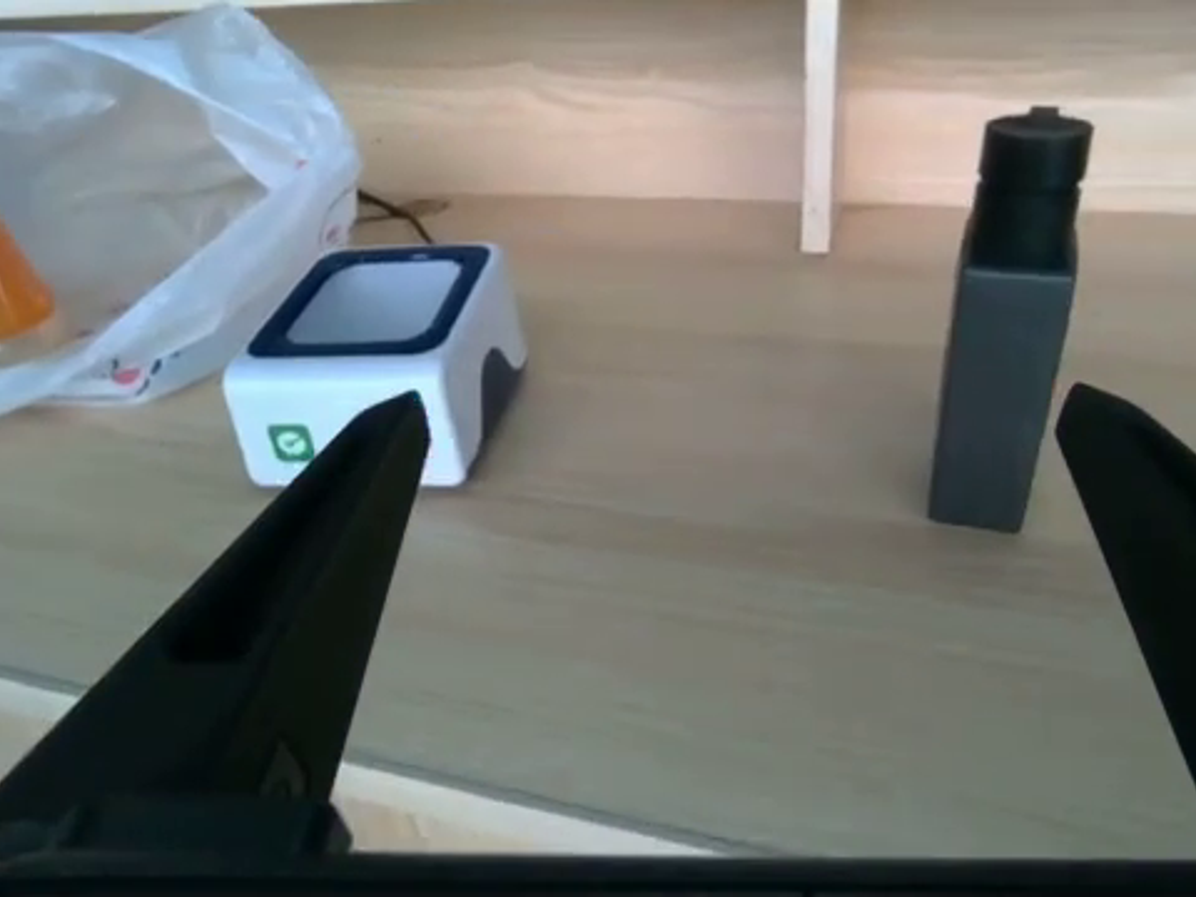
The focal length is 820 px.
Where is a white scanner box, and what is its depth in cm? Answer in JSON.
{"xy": [377, 362], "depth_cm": 31.8}
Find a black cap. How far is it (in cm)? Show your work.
Pixel: (1035, 153)
Endpoints: (982, 149), (1087, 149)
Size in pixels = 1087 - 982 = 105 px
Real size ~ 2.9 cm
Depth = focal length * real size / size in pixels = 820 * 2.9 / 105 = 22.6 cm
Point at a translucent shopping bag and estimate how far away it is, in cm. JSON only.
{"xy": [170, 150], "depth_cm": 57.0}
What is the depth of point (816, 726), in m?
0.245
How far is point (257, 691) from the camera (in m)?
0.072
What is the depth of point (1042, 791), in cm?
22.3
